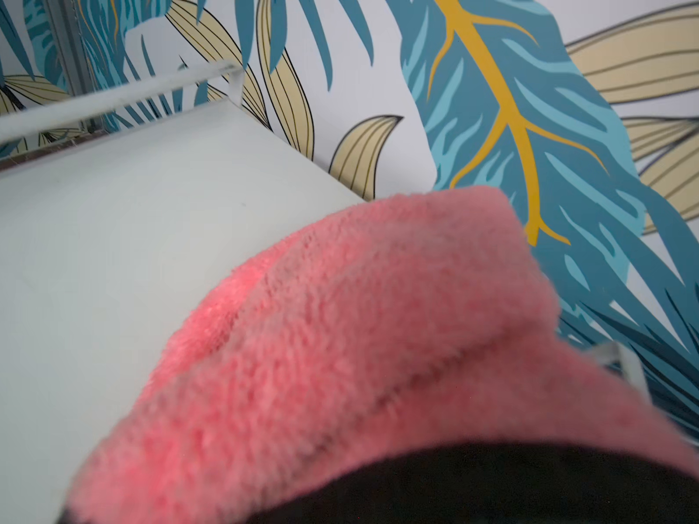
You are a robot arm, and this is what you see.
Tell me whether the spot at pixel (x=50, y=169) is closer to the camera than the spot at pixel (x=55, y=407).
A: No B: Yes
A
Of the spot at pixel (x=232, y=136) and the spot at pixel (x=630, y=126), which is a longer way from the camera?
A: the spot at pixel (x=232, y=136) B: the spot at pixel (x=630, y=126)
B
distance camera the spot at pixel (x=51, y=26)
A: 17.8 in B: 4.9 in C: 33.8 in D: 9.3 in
A
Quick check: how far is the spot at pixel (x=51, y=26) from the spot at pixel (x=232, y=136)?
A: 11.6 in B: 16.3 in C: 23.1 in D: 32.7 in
C
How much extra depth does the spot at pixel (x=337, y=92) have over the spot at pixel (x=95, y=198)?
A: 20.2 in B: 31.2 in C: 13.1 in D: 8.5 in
D
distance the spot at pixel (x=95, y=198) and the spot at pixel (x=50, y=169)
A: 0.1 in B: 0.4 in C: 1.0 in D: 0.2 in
C
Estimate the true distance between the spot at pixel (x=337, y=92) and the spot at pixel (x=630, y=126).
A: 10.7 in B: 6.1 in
A
